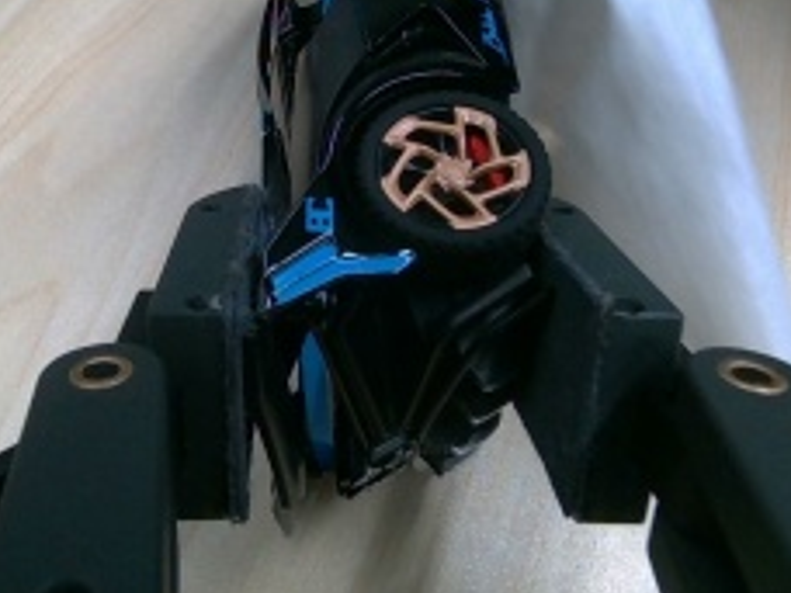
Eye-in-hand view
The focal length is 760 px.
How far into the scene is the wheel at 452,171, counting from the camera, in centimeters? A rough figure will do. 7 centimeters.
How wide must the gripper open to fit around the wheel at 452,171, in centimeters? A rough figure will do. 2 centimeters.
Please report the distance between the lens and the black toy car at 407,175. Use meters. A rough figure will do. 0.07 meters.
